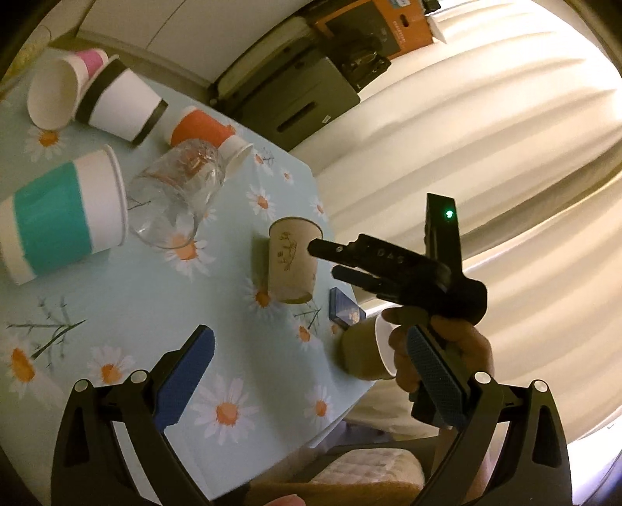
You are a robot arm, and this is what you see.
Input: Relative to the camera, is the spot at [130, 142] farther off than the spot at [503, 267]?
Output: no
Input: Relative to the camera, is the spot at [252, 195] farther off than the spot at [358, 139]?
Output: no
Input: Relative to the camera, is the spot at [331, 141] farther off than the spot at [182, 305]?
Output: yes
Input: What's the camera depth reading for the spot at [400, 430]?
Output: 678 millimeters
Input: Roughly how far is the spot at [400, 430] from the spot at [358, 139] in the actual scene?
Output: 1231 millimeters
